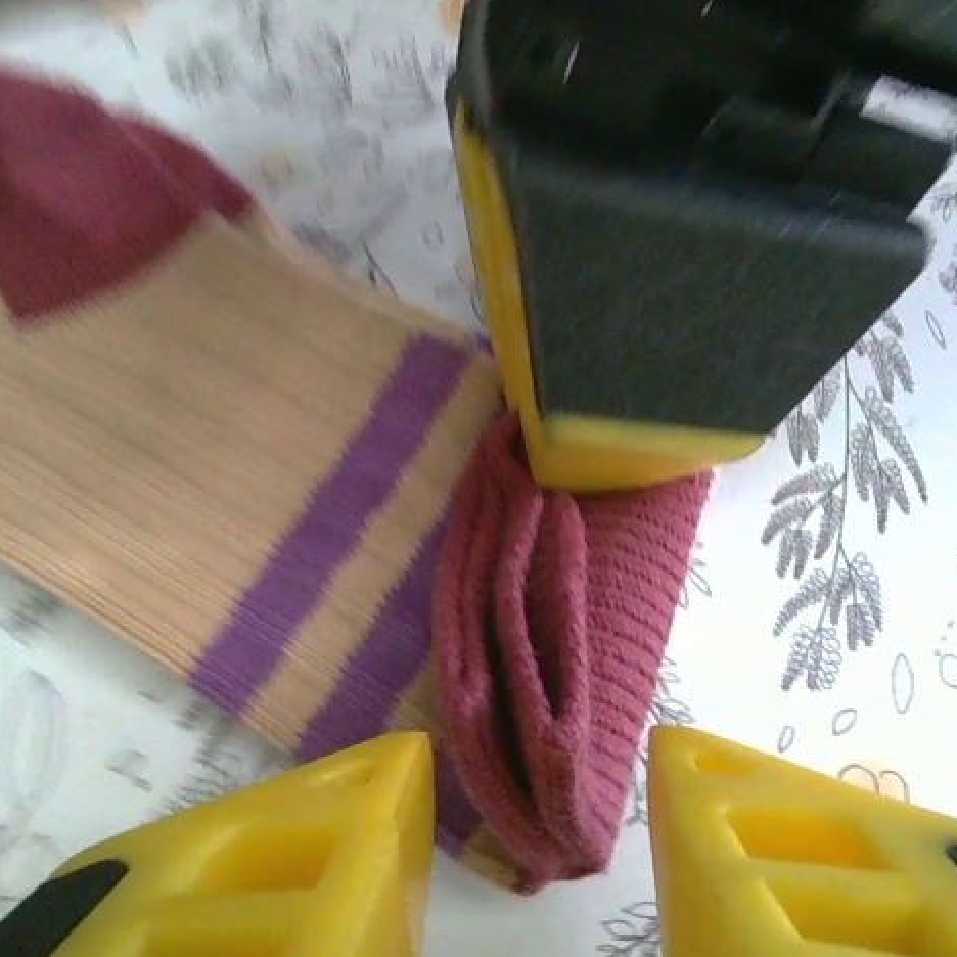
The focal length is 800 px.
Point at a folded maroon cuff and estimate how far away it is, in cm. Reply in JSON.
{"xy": [565, 661], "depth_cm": 10.7}
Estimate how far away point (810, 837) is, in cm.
7.2
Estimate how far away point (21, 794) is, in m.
0.12
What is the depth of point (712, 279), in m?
0.10
